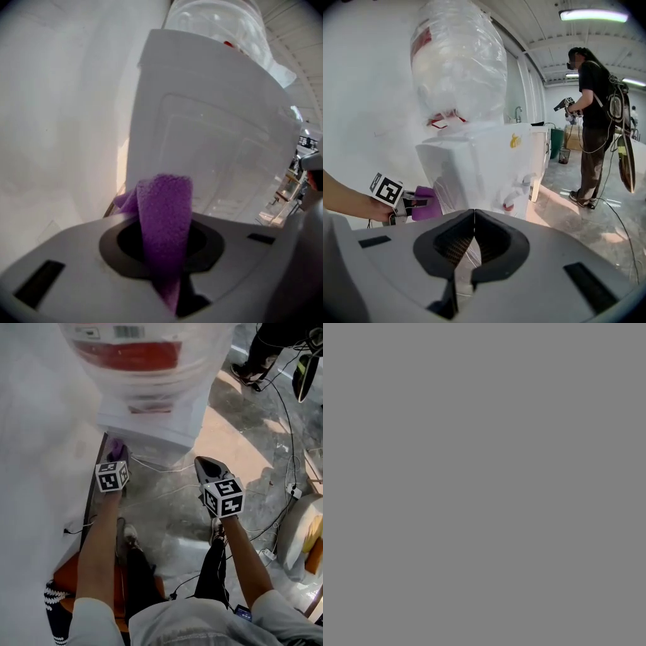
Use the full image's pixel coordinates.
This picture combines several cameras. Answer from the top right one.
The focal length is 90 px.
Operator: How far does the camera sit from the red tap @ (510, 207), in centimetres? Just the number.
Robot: 19.6
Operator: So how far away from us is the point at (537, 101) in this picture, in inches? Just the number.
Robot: 93.7
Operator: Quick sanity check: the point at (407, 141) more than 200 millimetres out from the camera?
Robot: yes
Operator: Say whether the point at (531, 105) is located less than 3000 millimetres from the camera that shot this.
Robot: yes
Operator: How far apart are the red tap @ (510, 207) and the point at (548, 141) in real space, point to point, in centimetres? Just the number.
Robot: 118.8
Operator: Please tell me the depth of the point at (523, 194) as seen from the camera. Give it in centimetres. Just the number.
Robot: 29.0
